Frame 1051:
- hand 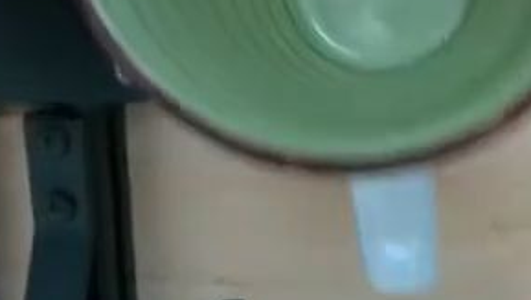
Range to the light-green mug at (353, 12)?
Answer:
19.0 centimeters.
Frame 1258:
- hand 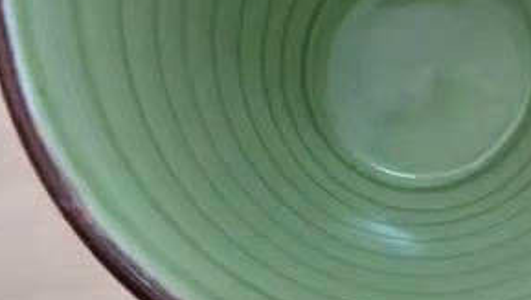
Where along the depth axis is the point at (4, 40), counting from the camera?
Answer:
7.8 centimeters.
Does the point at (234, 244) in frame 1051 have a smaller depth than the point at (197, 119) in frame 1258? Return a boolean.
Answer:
False
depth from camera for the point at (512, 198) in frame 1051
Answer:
18.8 centimeters.
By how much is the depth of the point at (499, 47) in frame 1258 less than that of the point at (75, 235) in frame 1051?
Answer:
8.3 centimeters.
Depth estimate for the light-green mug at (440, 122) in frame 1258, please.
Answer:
11.4 centimeters.
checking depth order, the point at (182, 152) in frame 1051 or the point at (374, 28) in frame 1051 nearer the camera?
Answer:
The point at (374, 28) in frame 1051.
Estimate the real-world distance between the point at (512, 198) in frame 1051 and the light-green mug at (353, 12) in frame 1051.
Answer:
7.9 centimeters.
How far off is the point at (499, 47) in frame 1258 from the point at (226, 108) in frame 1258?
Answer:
5.3 centimeters.
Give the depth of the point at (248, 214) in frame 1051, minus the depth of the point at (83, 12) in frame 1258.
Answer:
13.0 centimeters.
